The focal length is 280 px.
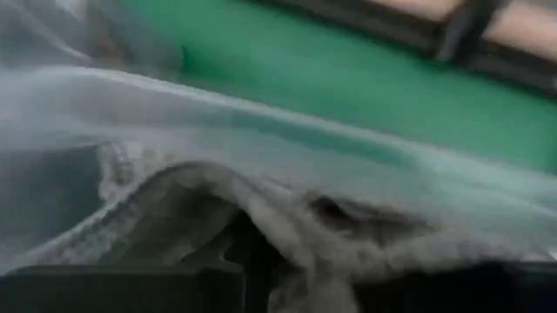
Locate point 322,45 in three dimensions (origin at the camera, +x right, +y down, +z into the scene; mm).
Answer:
(26, -68, 170)

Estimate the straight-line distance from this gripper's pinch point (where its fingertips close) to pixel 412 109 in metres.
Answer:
0.113

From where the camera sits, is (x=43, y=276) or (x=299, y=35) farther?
(x=299, y=35)

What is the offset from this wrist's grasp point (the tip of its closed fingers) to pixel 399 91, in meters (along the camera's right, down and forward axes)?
(0.065, -0.060, 0.067)

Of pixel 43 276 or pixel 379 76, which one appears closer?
pixel 43 276

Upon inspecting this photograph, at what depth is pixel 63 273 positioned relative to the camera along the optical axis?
0.118 ft

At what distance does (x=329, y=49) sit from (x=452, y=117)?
0.091m

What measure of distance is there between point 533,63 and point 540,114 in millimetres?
33

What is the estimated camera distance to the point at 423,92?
177mm

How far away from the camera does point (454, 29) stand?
169 mm

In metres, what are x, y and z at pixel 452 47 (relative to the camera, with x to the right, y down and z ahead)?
(0.105, -0.067, 0.170)

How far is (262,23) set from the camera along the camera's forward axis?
0.166 metres

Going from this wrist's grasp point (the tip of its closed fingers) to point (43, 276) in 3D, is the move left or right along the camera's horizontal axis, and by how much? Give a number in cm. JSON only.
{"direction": "left", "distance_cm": 4.1}

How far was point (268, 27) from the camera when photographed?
0.166 metres

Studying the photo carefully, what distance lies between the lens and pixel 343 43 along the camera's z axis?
0.171m

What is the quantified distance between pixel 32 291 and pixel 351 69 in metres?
0.172

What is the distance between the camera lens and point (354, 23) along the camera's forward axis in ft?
0.548

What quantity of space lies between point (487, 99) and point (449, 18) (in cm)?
5.7

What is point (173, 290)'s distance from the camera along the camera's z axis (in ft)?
0.119

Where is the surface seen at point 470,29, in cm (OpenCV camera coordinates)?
(11.7, -7.8, 17.1)

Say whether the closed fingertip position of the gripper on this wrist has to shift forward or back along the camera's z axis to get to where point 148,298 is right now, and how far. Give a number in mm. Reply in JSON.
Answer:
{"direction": "back", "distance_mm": 73}

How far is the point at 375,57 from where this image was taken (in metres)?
0.173

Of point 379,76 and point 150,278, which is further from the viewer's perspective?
point 379,76

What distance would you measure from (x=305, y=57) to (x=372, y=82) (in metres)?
0.044

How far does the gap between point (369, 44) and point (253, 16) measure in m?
0.072
